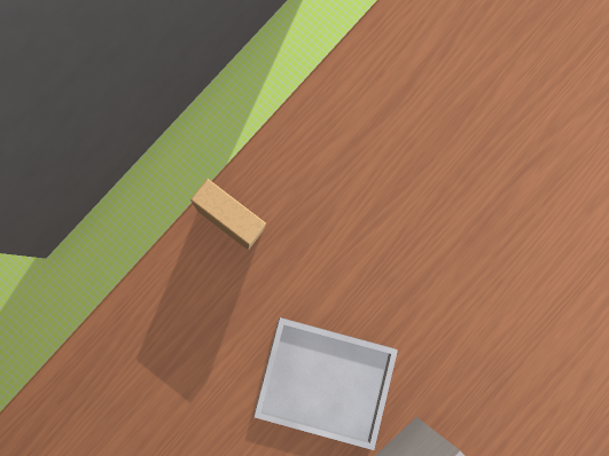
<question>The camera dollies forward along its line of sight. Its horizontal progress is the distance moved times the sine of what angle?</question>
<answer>8 deg.</answer>
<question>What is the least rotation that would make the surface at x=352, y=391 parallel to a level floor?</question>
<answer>0 deg.</answer>
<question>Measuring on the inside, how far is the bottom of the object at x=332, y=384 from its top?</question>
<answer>0.8cm.</answer>
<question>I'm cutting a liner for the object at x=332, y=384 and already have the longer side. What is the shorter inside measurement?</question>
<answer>6.6cm.</answer>
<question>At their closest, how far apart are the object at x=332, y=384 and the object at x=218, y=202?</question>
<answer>5.6cm.</answer>
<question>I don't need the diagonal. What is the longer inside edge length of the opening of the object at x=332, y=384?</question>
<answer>8.2cm.</answer>
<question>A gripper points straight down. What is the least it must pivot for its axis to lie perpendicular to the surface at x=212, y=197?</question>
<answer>0 deg.</answer>
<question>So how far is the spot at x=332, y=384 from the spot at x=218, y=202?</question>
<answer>16.7cm.</answer>
